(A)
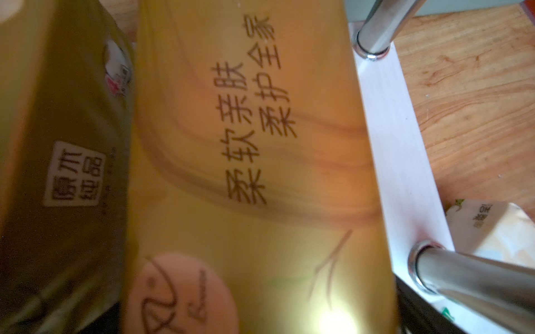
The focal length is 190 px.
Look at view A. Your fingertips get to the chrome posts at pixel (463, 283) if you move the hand 0.10 meters right, 0.01 meters down and 0.00 meters back.
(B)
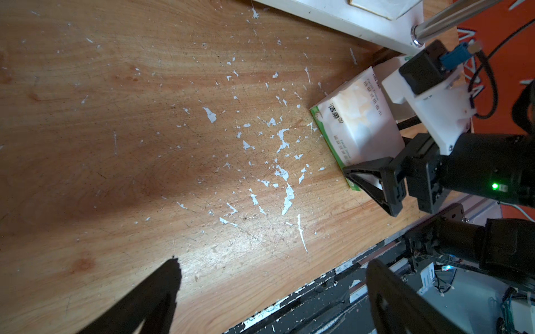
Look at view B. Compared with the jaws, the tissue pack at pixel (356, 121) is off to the right.
